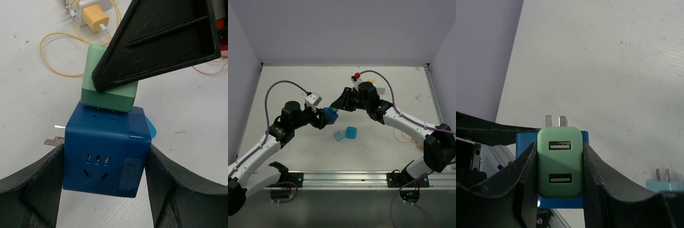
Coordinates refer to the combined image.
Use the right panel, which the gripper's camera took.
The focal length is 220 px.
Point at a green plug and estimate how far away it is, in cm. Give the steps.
Position in the image: (559, 162)
Opposite edges: (560, 127), (560, 198)
Size in the image = 198 - 127 = 71 px
Physical size ≈ 4.0 cm
Distance from the camera = focal length · physical size / size in the image = 220 · 4.0 / 71 = 12.4 cm
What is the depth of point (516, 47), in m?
0.596
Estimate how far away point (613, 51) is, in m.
0.359
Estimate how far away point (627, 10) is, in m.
0.339
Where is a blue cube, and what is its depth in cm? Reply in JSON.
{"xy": [526, 139], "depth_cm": 17.6}
